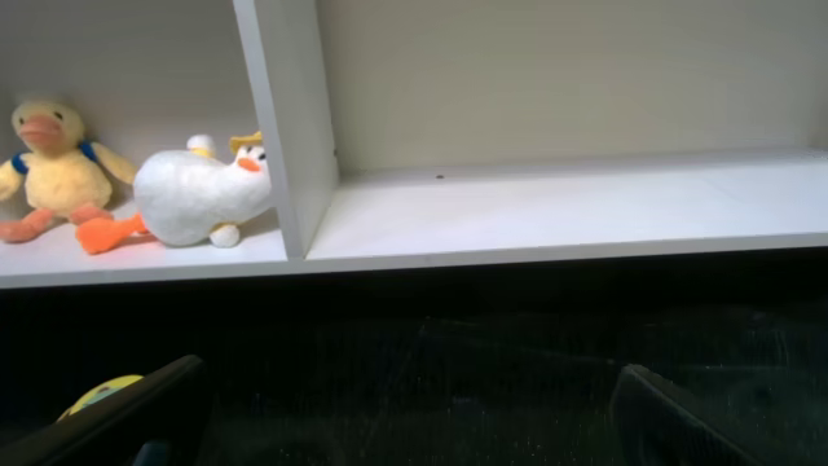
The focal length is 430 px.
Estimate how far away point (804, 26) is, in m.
0.43
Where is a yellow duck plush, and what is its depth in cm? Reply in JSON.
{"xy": [61, 162], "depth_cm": 39.3}
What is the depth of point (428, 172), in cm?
46.5
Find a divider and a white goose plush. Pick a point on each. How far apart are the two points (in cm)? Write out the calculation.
Divider: at (277, 21), depth ≈ 28.9 cm
White goose plush: at (199, 196), depth ≈ 31.7 cm
Gap in the image plane ≈ 13.5 cm
Depth gap = 31.7 - 28.9 = 2.8 cm
Straight-line distance = sqrt(gap in the image plane^2 + depth gap^2) = sqrt(13.5^2 + 2.8^2) = 13.8 cm
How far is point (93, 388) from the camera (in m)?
0.33
